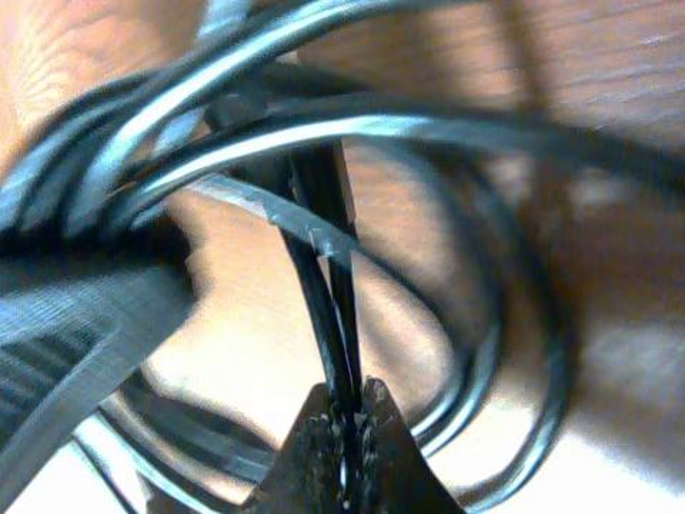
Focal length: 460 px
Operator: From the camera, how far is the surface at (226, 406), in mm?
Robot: It's about 240 mm away.
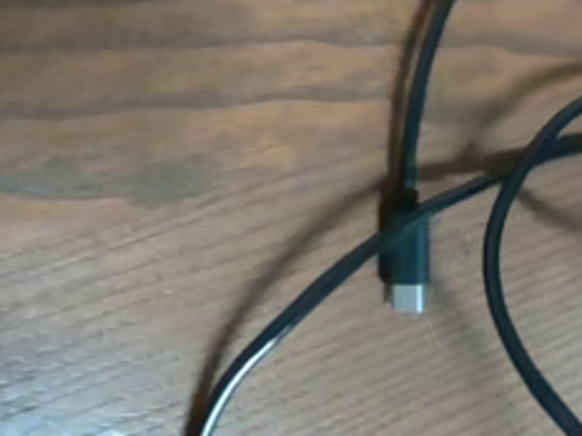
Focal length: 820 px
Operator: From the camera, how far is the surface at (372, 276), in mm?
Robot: It's about 223 mm away.
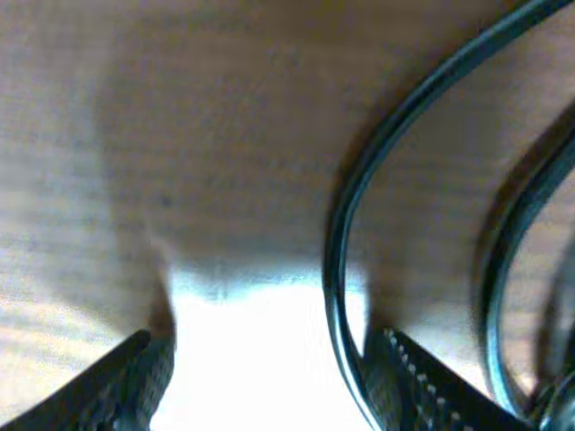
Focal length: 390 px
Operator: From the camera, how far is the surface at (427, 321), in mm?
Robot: It's about 93 mm away.
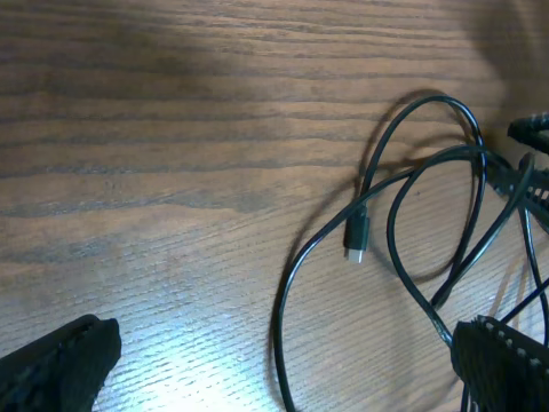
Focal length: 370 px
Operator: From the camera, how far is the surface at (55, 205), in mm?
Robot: It's about 156 mm away.
